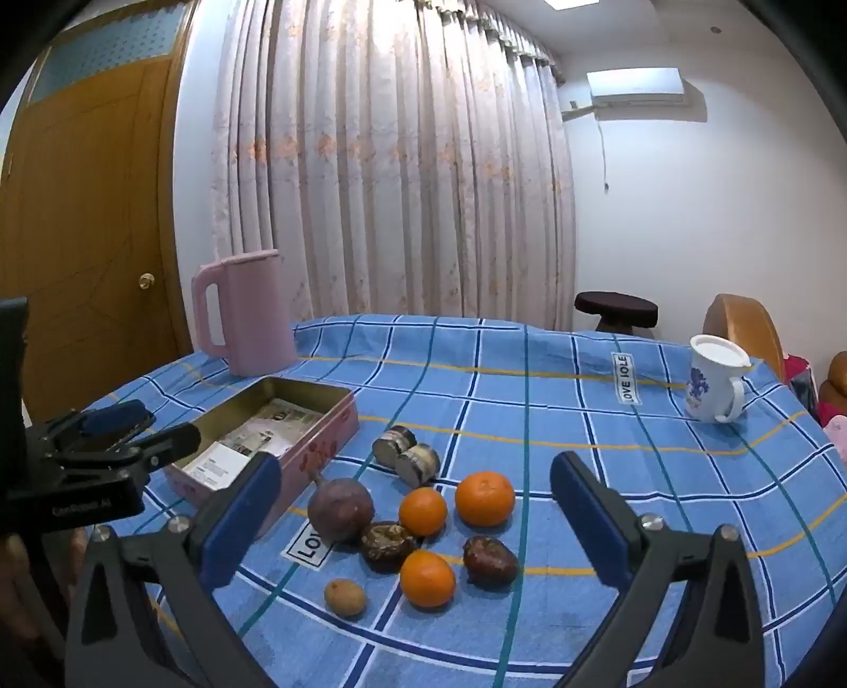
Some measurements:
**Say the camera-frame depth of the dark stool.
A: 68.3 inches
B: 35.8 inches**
A

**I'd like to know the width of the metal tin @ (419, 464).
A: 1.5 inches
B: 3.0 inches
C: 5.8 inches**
A

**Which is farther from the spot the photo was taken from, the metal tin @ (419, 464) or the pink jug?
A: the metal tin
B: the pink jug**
B

